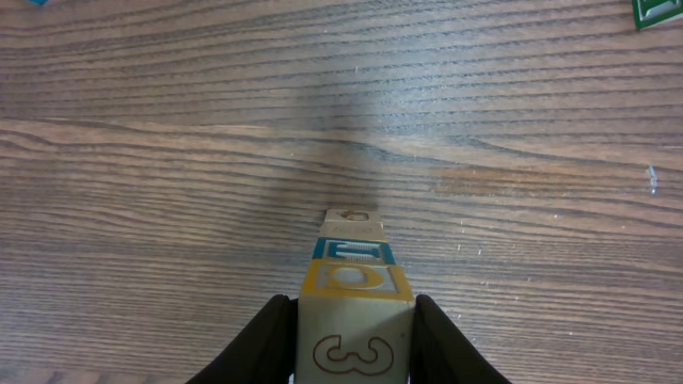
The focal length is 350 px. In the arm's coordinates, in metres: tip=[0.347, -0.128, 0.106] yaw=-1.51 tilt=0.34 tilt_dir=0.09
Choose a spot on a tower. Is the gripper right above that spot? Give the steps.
Tower: pixel (352, 281)
Spot straight below the gripper: (339, 315)
Offset right in the image ≈ 0.004 m
Offset up in the image ≈ 0.011 m
Image right, in the arm's axes = (cos(yaw), sin(yaw)) = (cos(-1.51), sin(-1.51)) = (0.061, -0.998)
Image up, in the arm's axes = (-sin(yaw), cos(yaw)) = (0.998, 0.061)
Move = offset right × image right + offset up × image up = 0.004 × (0.061, -0.998) + 0.011 × (0.998, 0.061) = (0.011, -0.003) m
Goal = tip + move = (0.347, -0.128) + (0.011, -0.003) = (0.358, -0.131) m
Length of the move = √(0.011² + (-0.003)²) = 0.011 m
Lined up (within 0.02 m)? 0.011 < 0.02, so yes
